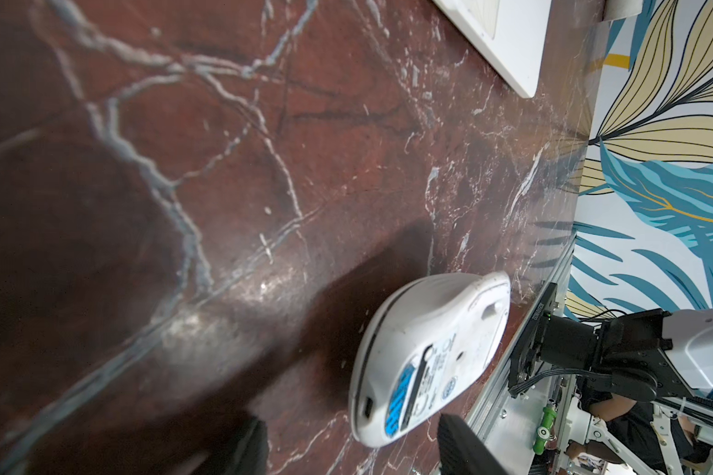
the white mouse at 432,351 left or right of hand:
Right.
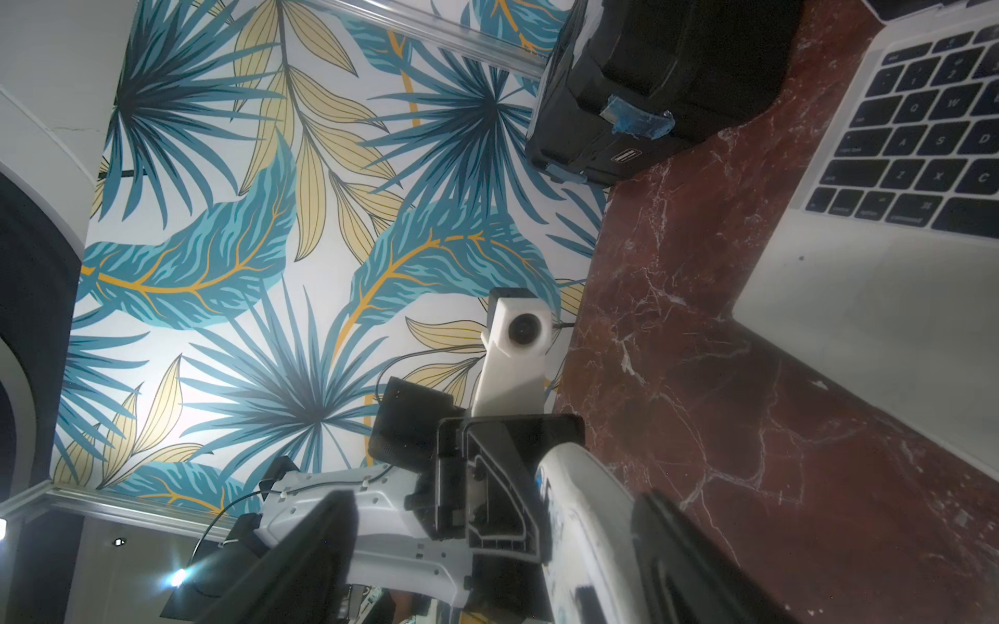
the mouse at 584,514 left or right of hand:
Right.
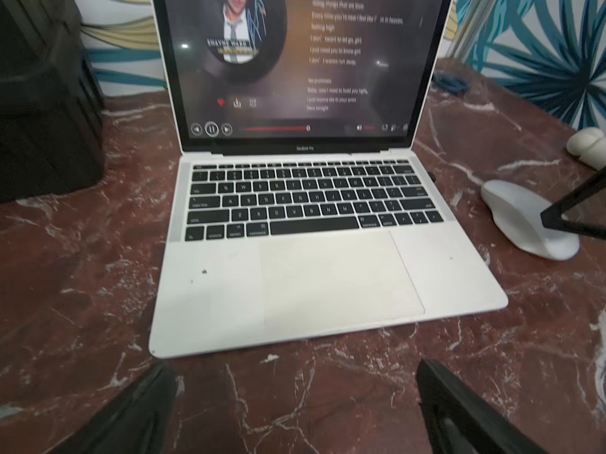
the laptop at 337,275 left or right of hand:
Right.
